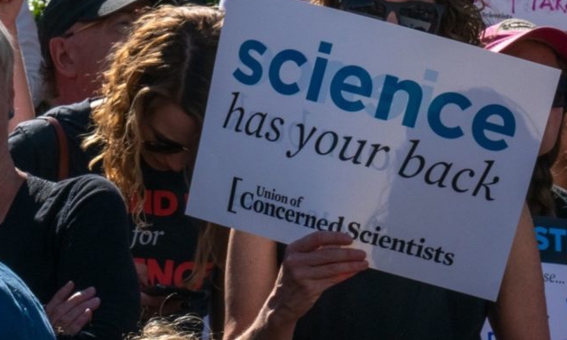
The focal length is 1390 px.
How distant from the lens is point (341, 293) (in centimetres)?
286

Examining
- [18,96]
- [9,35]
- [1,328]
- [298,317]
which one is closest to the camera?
[1,328]

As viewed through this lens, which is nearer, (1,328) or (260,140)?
(1,328)

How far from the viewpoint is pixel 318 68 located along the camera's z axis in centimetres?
280

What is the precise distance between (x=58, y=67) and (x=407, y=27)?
6.69 ft

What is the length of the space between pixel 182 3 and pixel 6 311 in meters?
3.80

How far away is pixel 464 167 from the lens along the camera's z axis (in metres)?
2.77

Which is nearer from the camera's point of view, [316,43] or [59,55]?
[316,43]

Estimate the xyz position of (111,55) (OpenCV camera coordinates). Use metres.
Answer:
(-0.50, -0.33, 4.04)

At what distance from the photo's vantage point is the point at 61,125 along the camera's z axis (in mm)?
3710

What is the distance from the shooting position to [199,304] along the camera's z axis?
3467 millimetres

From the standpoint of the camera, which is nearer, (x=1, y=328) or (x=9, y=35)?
(x=1, y=328)

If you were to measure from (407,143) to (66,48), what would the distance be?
2.11 m

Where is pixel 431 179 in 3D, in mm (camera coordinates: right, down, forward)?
(295, 19, 2771)

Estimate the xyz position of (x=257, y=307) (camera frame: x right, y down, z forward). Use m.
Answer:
(-0.05, 0.28, 2.88)

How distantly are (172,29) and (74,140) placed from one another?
40 centimetres

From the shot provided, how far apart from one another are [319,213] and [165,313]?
0.79 meters

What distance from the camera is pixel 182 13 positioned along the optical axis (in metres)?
3.74

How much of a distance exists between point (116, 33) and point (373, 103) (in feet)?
6.37

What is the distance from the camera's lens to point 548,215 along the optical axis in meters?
4.04

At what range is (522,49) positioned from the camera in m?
3.60

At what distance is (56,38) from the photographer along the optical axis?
4.63 meters

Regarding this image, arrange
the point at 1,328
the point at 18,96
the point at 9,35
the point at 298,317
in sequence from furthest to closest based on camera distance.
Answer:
1. the point at 18,96
2. the point at 9,35
3. the point at 298,317
4. the point at 1,328
